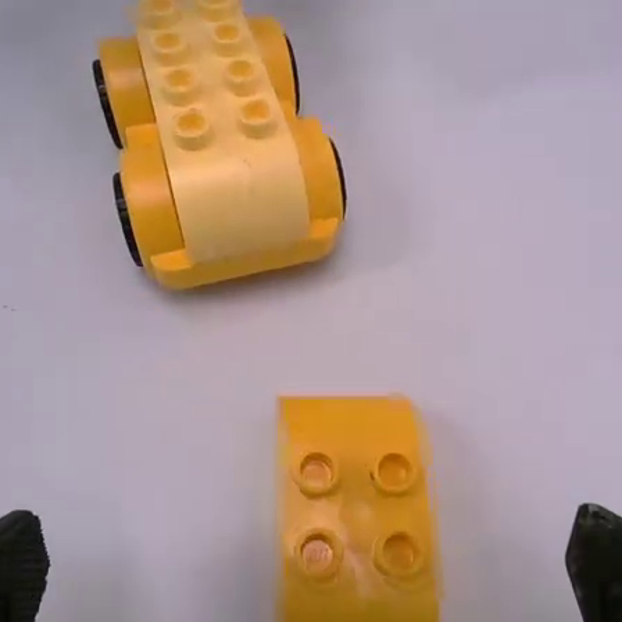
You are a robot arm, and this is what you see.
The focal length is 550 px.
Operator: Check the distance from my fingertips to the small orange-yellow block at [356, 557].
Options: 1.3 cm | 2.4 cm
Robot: 1.3 cm
